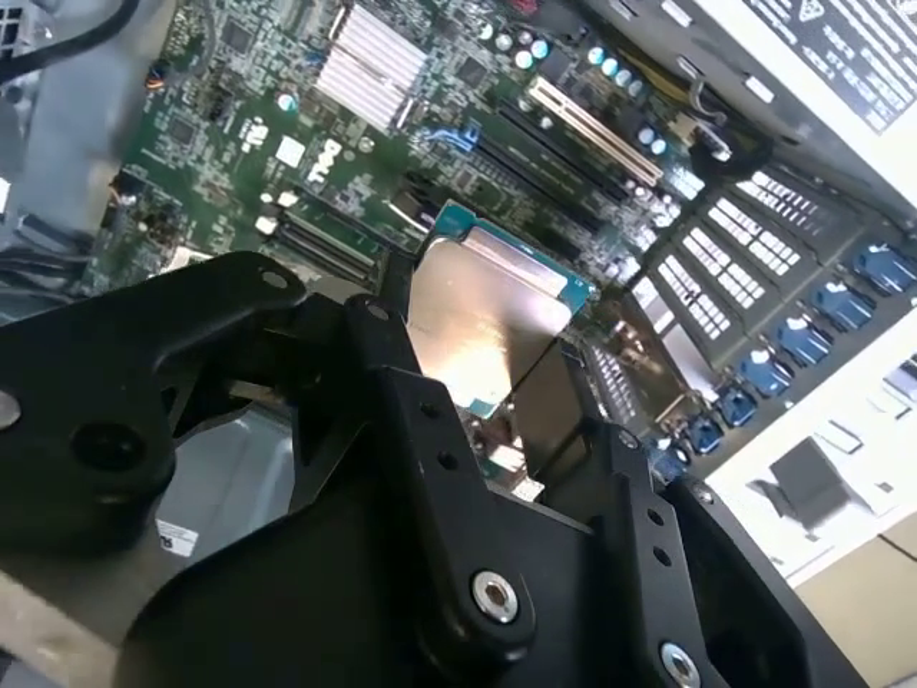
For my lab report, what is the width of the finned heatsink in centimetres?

4.2 cm

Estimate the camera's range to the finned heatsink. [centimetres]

28.3 cm

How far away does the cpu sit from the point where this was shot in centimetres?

14.9 cm

